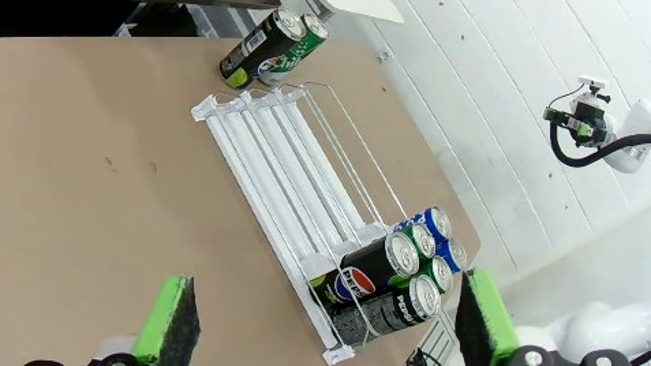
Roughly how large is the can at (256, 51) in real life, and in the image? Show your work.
True size ≈ 13.7 cm
Edge pixels: (226, 79), (296, 16)
Size in pixels = sqrt((296 - 226)^2 + (79 - 16)^2) = 94 px
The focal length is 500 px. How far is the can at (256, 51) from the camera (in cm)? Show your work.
Depth = focal length * true size / size in pixels = 500 * 13.7 / 94 = 72.9 cm
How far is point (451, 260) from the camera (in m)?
0.637
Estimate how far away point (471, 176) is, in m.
1.980
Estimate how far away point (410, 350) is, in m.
0.705
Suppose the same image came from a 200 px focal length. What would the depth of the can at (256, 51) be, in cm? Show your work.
Depth = focal length * true size / size in pixels = 200 * 13.7 / 94 = 29.1 cm
